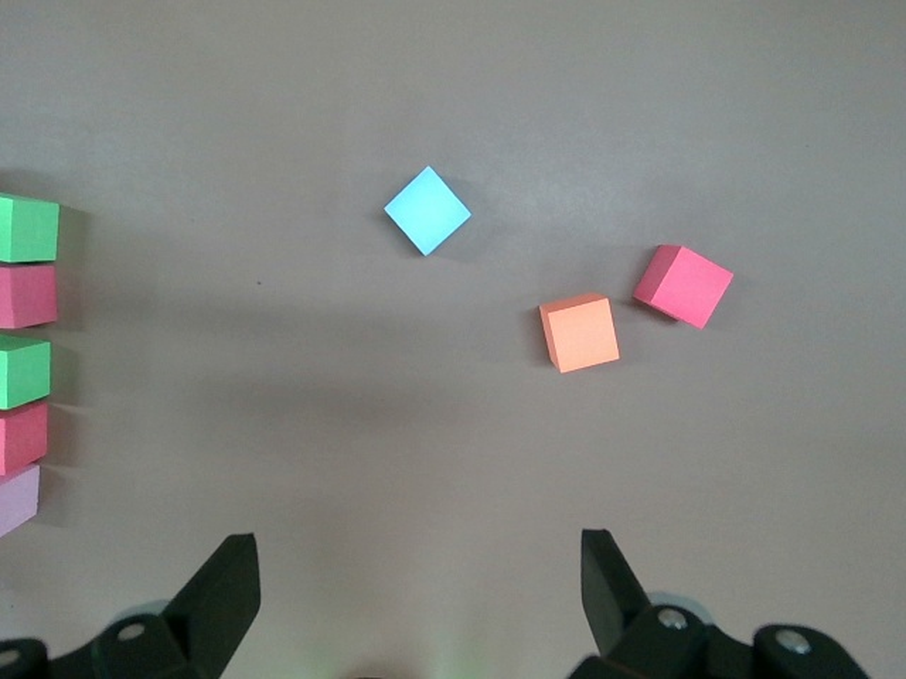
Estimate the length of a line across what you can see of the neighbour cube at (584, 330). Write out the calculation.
Physical size ≈ 6.6 cm
Edge pixels: (547, 339), (613, 324)
Size in pixels = √((613 − 547)² + (339 − 324)²) = 68 px
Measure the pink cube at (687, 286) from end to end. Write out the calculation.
Physical size ≈ 7.4 cm
Edge pixels: (649, 267), (717, 302)
Size in pixels = √((717 − 649)² + (302 − 267)²) = 76 px
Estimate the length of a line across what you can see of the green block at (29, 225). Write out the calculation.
Physical size ≈ 6.1 cm
Edge pixels: (29, 198), (29, 260)
Size in pixels = 260 − 198 = 62 px
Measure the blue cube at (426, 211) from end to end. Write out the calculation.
Physical size ≈ 6.0 cm
Edge pixels: (403, 232), (451, 190)
Size in pixels = √((451 − 403)² + (232 − 190)²) = 64 px
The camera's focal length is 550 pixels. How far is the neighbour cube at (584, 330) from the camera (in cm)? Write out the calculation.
Distance = focal length × physical size ÷ size in pixels = 550 × 6.6 ÷ 68 = 53.4 cm
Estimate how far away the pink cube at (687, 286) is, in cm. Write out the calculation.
Distance = focal length × physical size ÷ size in pixels = 550 × 7.4 ÷ 76 = 53.6 cm
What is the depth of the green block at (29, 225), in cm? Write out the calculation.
Distance = focal length × physical size ÷ size in pixels = 550 × 6.1 ÷ 62 = 54.1 cm
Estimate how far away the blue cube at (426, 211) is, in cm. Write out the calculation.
Distance = focal length × physical size ÷ size in pixels = 550 × 6.0 ÷ 64 = 51.6 cm
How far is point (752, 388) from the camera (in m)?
0.610
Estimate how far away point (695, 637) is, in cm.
9.9
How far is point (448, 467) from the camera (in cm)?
62.2
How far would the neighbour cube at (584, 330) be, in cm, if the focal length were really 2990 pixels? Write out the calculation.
Distance = focal length × physical size ÷ size in pixels = 2990 × 6.6 ÷ 68 = 290.2 cm
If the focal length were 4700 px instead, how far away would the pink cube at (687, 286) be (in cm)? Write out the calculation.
Distance = focal length × physical size ÷ size in pixels = 4700 × 7.4 ÷ 76 = 457.6 cm
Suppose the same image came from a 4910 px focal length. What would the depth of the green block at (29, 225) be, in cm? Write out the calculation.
Distance = focal length × physical size ÷ size in pixels = 4910 × 6.1 ÷ 62 = 483.1 cm
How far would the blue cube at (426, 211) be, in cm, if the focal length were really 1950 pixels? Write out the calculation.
Distance = focal length × physical size ÷ size in pixels = 1950 × 6.0 ÷ 64 = 182.8 cm
